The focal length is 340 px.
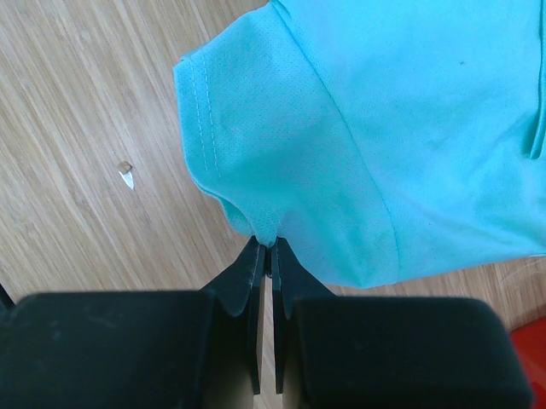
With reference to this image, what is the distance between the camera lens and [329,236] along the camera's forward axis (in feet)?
0.66

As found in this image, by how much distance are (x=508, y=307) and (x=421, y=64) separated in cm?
18.8

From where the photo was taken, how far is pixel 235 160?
183mm

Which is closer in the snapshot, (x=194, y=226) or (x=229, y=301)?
(x=229, y=301)

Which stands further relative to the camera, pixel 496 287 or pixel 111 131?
pixel 496 287

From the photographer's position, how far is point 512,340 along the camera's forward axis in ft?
0.10

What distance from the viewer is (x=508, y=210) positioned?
216 millimetres

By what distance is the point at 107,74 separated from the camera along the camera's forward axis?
0.18 meters

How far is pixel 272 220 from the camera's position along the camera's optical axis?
0.519 feet

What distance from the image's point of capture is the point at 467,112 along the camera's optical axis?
20.1cm

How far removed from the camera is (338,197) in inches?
7.91

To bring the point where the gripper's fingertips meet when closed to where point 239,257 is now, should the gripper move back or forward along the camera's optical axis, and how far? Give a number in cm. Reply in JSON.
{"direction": "back", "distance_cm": 3.5}

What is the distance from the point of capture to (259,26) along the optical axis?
0.17 meters

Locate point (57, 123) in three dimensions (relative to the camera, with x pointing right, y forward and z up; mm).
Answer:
(-118, 180, 44)

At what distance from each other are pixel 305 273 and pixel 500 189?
181mm

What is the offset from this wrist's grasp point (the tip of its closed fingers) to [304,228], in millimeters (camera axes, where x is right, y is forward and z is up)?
(21, 48, 3)

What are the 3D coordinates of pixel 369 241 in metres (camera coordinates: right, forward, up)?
(0.059, 0.206, -0.023)

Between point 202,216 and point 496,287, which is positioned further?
point 496,287

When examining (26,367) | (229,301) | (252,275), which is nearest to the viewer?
(26,367)

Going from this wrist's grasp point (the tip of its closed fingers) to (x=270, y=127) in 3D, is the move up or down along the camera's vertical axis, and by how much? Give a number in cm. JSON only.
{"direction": "up", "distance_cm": 6.0}

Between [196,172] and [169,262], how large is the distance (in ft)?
0.21

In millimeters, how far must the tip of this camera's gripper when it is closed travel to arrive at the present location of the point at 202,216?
66

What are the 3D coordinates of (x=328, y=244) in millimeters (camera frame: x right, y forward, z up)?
(32, 202, -24)

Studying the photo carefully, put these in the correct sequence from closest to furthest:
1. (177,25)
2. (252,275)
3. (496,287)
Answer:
(252,275) → (177,25) → (496,287)

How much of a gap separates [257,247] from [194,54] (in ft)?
0.35

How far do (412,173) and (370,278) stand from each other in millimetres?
70

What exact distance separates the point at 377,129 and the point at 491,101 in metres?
0.07
